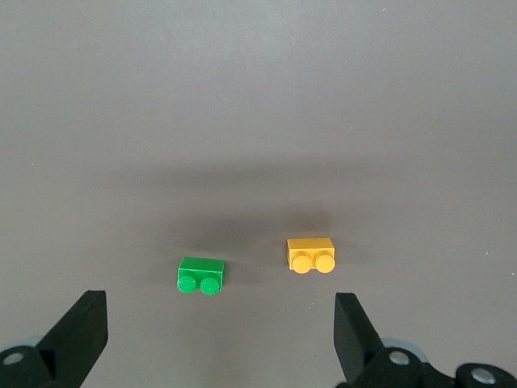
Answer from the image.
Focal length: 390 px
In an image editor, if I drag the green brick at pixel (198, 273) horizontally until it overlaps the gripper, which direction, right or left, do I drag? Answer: right
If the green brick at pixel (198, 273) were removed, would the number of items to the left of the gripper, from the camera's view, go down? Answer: yes
